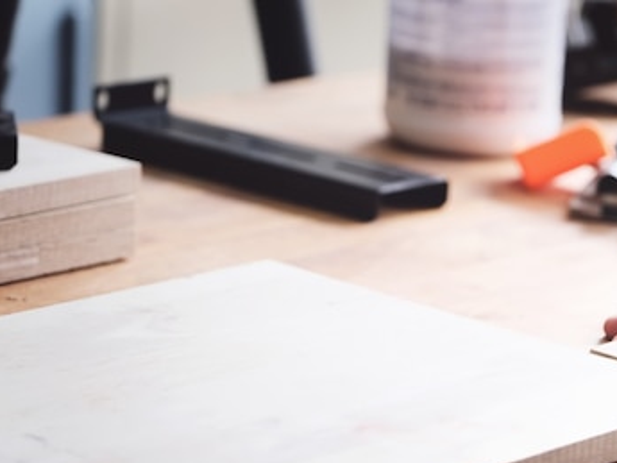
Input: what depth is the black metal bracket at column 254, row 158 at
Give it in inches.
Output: 54.1 in
